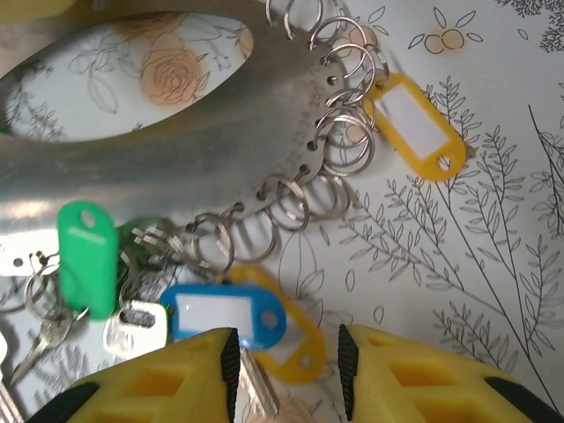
The spot at (252, 219) appears at a camera distance of 0.13 m.
From where the picture was taken, the spot at (217, 61) is about 0.15 m away.
Checking the green-tagged key seen at (86, 256) against the yellow plastic tag seen at (414, 123), the farther from the camera turns out to be the yellow plastic tag.
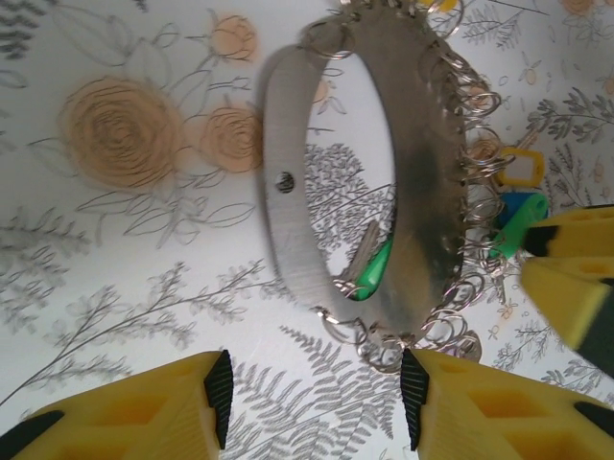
The spot at (25, 306) appears at a camera distance of 0.13 m.
From where the picture was taken, the spot at (248, 206) is about 0.16 m away.
Checking the spot at (300, 320) against the spot at (51, 25), the farther from the camera turns out to be the spot at (300, 320).
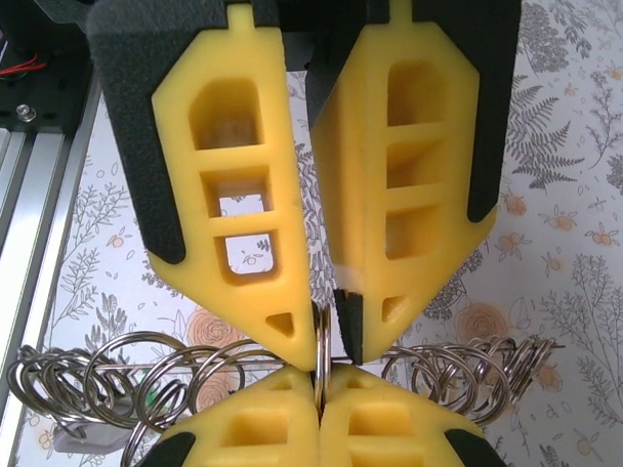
The spot at (55, 169) appears at a camera distance of 0.32 m.
From where the picture was taken, the spot at (276, 435) is about 0.07 m away.
Checking the spot at (312, 341) against the spot at (188, 316), the farther from the camera turns out to be the spot at (188, 316).
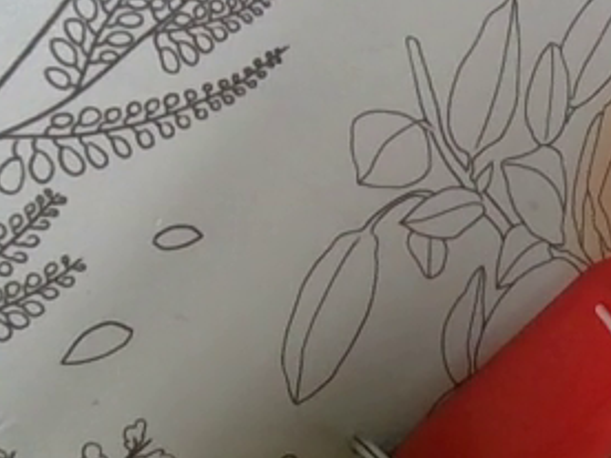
The spot at (308, 202) appears at a camera distance of 0.09 m.
From where the picture was taken, the red key seen at (563, 403) is about 0.10 m away.
